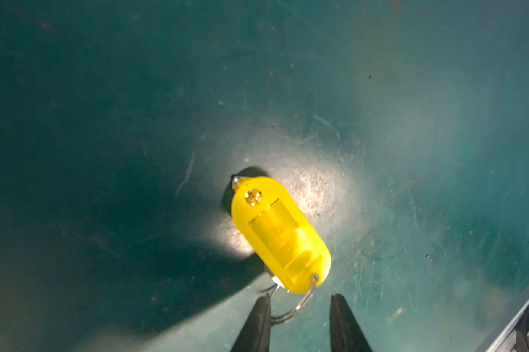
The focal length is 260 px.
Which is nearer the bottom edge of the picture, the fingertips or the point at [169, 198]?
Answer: The fingertips
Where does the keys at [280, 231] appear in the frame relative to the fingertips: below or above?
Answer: Above
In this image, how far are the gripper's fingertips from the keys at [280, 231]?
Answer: About 1.1 inches
